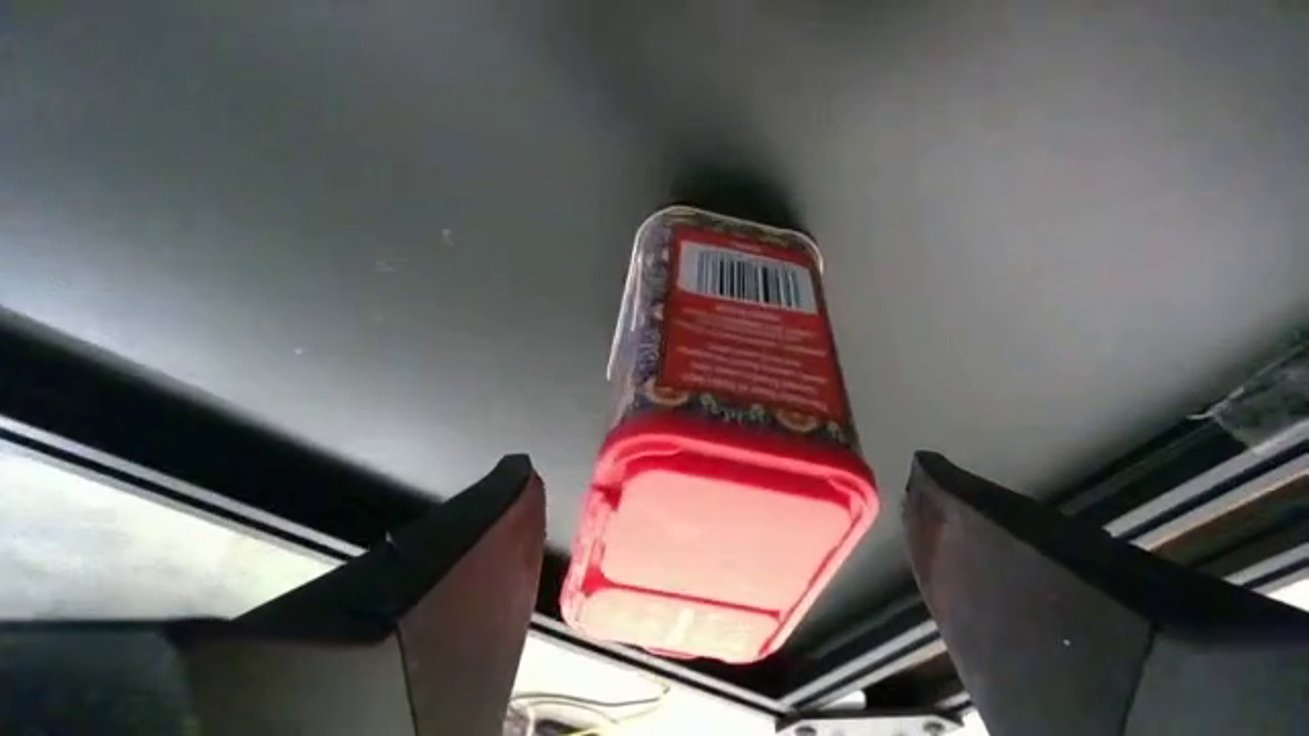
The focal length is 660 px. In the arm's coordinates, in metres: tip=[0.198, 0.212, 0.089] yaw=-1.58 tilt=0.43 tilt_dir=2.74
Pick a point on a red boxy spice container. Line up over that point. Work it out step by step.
Red boxy spice container: at (720, 442)
Where the gripper would land: (722, 487)
Gap right in the image ≈ -0.001 m
Gap up in the image ≈ 0.007 m
Image right, in the arm's axes = (cos(yaw), sin(yaw)) = (cos(-1.58), sin(-1.58)) = (-0.009, -1.000)
Image up, in the arm's axes = (-sin(yaw), cos(yaw)) = (1.000, -0.009)
Move = gap right × image right + gap up × image up = -0.001 × (-0.009, -1.000) + 0.007 × (1.000, -0.009) = (0.007, 0.001) m
Target = tip + move = (0.198, 0.212) + (0.007, 0.001) = (0.205, 0.213) m
Distance to move = √(0.007² + 0.001²) = 0.007 m
Lined up already (within 0.02 m)? 0.007 < 0.02, so yes
